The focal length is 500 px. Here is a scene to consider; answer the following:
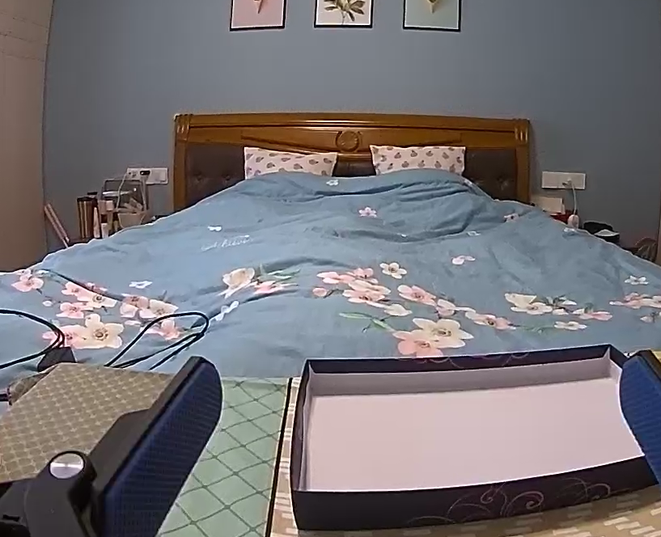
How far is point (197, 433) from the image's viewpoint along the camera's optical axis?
105 mm

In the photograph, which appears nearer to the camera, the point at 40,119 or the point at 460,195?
the point at 460,195

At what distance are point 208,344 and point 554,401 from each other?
471mm

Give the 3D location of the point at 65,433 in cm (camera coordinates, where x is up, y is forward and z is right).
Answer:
(-13.7, 35.3, -22.1)

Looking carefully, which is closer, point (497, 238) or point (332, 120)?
point (497, 238)

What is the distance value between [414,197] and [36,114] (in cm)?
222.2

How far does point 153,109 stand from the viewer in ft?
8.176

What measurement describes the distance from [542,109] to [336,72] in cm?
109.6

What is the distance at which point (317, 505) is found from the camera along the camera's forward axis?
0.877 feet

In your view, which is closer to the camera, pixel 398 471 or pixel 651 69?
pixel 398 471

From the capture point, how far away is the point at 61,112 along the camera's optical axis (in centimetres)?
253.2

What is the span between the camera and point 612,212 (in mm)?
2436

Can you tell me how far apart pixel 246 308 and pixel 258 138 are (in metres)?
1.728

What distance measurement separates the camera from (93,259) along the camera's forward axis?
1230 mm

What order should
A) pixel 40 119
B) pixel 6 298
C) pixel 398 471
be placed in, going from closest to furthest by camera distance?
pixel 398 471 < pixel 6 298 < pixel 40 119

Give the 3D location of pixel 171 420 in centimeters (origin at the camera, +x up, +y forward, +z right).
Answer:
(-3.1, 9.5, -3.3)

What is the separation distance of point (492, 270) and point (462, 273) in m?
0.105

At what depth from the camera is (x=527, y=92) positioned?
7.615 feet

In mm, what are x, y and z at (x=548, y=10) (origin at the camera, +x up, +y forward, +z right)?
(1365, 2201, 1119)

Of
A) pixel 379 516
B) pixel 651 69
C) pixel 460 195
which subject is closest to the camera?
pixel 379 516

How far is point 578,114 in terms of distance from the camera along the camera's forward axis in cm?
232.2

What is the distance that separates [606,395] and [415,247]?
1053 mm

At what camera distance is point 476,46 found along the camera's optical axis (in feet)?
7.504
